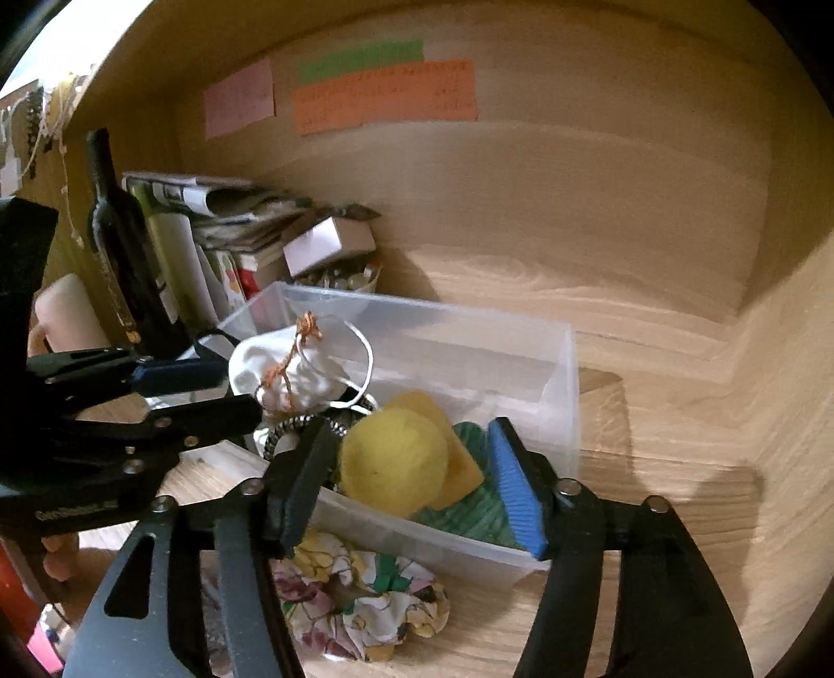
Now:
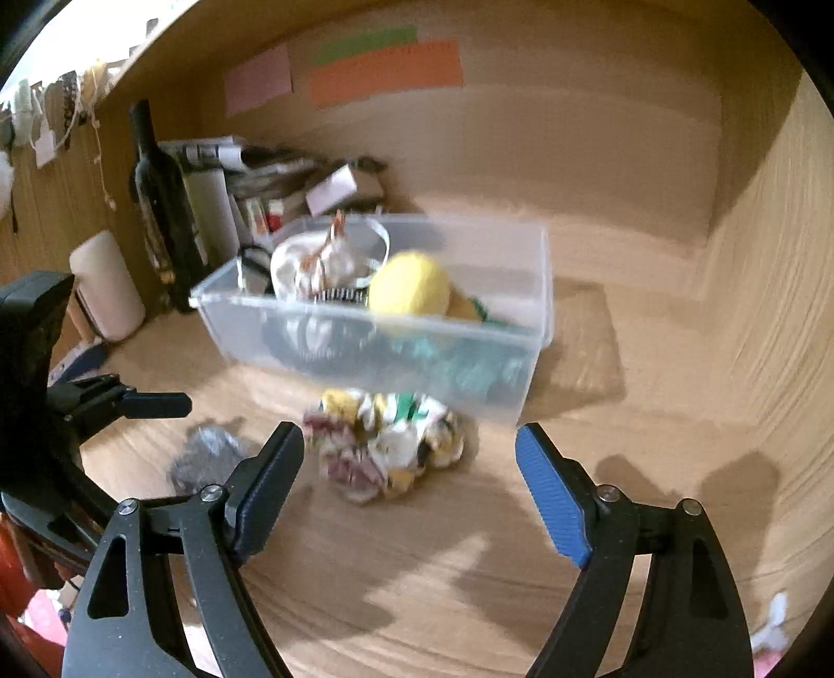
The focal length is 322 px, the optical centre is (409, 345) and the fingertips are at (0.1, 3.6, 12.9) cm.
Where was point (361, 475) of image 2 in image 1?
[337, 646]
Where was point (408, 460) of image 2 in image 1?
[387, 637]
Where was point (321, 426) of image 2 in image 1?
[292, 589]
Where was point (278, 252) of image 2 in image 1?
[237, 355]
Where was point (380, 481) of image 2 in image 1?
[356, 654]
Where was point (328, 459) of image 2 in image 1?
[301, 628]
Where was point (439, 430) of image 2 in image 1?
[422, 612]
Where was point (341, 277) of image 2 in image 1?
[312, 397]
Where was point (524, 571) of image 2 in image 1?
out of view
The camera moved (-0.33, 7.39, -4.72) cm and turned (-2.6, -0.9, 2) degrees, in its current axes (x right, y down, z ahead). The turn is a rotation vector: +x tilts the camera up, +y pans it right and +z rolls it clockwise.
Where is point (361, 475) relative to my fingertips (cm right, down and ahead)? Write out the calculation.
Same point in image 1: (337, 646)
Lens distortion: too large to triangulate
Depth by eye ≈ 15.1 cm
Right of the camera ≈ -2.4 cm
Down from the camera ≈ 6.5 cm
Offset = (right, down, depth) - fingertips = (-2.4, 6.5, 15.1) - (0.1, 3.6, 12.9) = (-2.5, 2.9, 2.2) cm
Between the fingers? no
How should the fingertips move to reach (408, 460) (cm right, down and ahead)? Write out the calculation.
Same point in image 1: (387, 637)
Lens distortion: too large to triangulate
Depth by eye ≈ 15.7 cm
Right of the camera ≈ 0.0 cm
Down from the camera ≈ 5.8 cm
Offset = (right, down, depth) - fingertips = (0.0, 5.8, 15.7) - (0.1, 3.6, 12.9) = (-0.1, 2.2, 2.8) cm
Between the fingers? no
